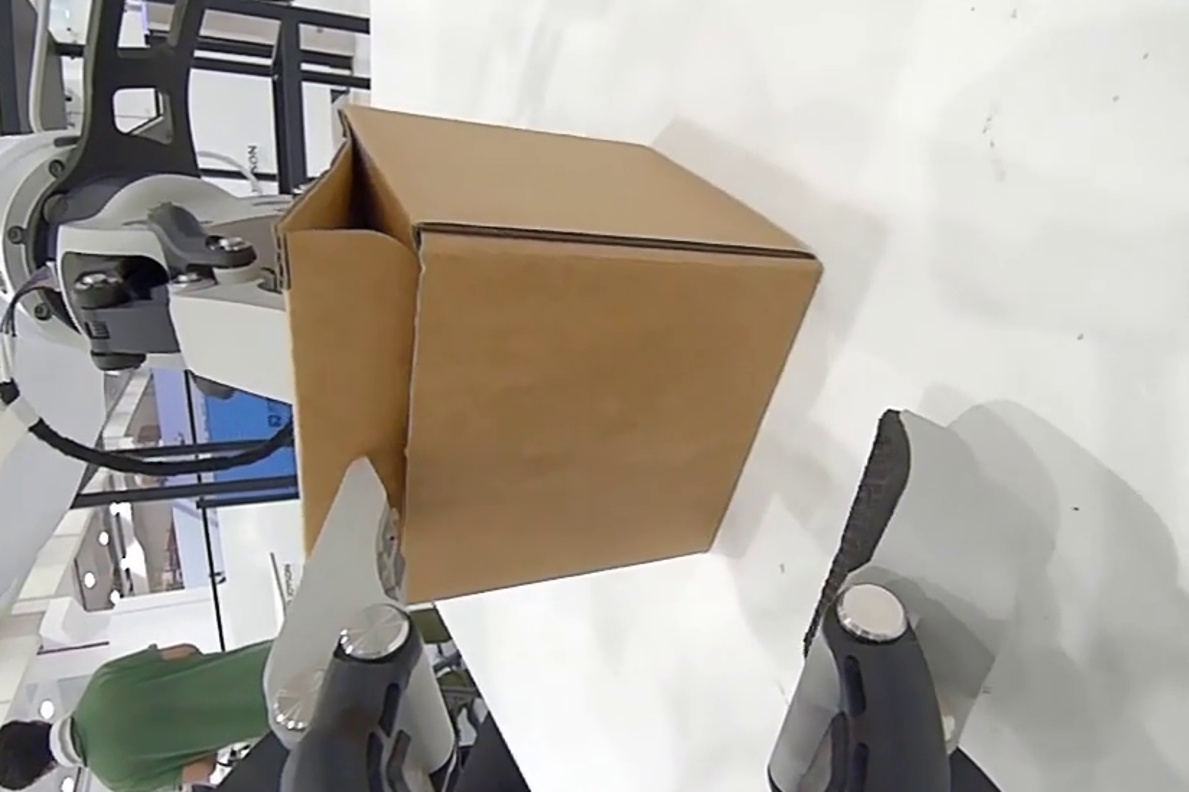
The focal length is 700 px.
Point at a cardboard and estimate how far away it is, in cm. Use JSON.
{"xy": [549, 335], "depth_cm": 12.5}
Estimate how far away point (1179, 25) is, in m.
0.08
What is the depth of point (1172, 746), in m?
0.09
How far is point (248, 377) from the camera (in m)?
0.17
